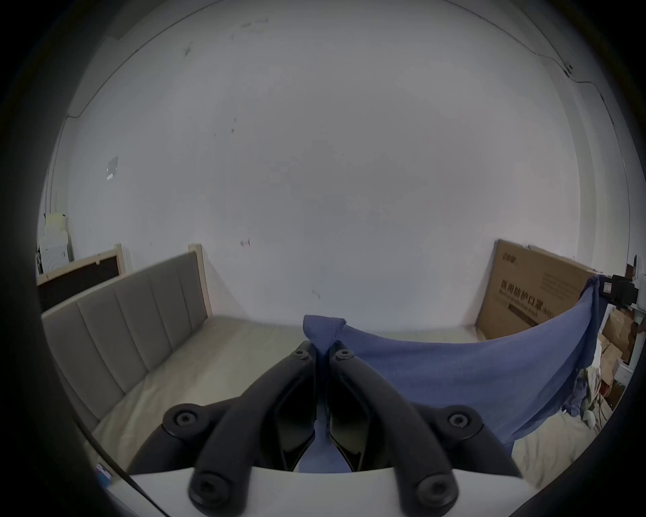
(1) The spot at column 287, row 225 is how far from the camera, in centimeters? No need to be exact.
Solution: 80 centimeters
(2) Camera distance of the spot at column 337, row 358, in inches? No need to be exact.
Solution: 3 inches
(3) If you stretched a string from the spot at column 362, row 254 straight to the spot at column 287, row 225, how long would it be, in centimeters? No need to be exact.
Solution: 35 centimeters
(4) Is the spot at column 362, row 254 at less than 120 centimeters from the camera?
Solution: Yes
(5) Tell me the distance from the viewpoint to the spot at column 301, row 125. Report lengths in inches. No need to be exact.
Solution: 27 inches
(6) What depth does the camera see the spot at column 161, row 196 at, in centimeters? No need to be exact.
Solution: 80 centimeters
